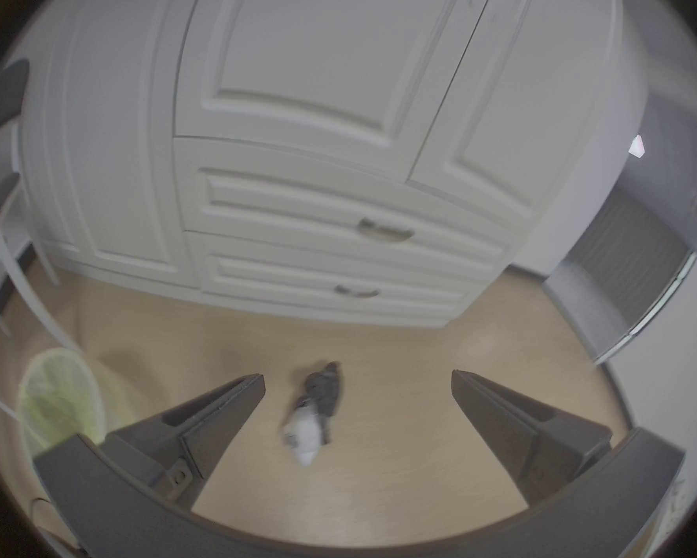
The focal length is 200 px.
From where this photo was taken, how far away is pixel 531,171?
30 centimetres

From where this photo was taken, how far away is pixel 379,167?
30 centimetres

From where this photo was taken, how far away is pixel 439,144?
28 centimetres

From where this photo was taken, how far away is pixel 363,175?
31 centimetres

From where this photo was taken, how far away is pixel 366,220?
37 centimetres

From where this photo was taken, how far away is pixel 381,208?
35 centimetres

